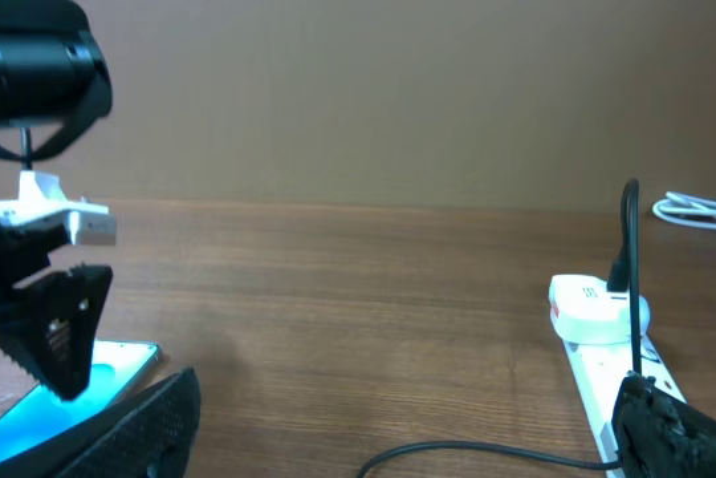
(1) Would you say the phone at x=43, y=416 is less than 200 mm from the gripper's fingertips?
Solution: no
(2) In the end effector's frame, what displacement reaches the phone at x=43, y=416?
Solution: 252 mm left; 162 mm down; 142 mm forward
